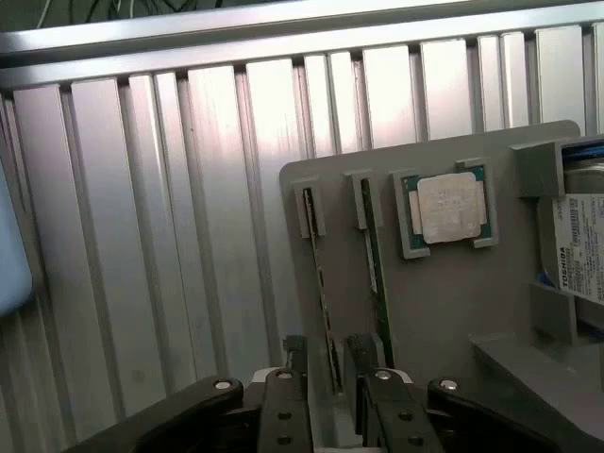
The range from the camera to the square silver processor chip is 24 cm.
The square silver processor chip measures 4 cm across.
